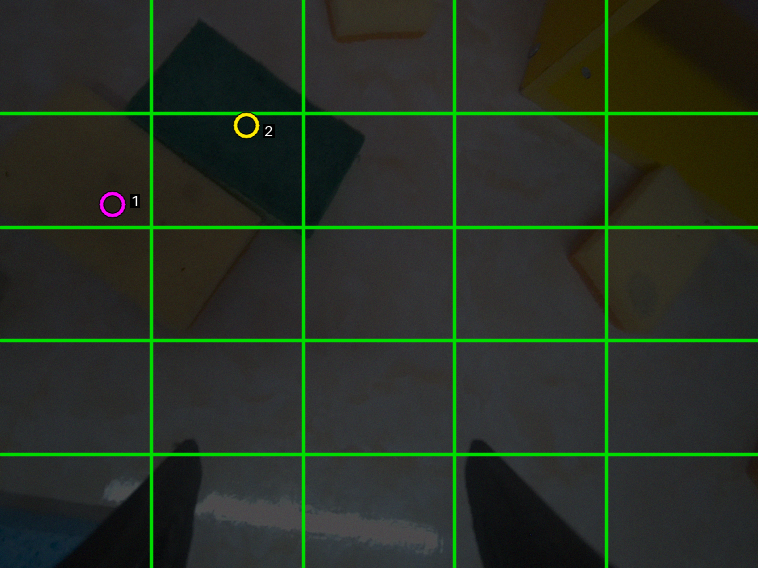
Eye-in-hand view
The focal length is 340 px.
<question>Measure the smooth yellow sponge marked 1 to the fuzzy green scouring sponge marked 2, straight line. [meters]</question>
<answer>0.079 metres</answer>
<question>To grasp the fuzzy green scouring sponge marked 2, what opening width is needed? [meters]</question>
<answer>0.069 metres</answer>
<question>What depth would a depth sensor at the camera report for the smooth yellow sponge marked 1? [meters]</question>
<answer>0.165 metres</answer>
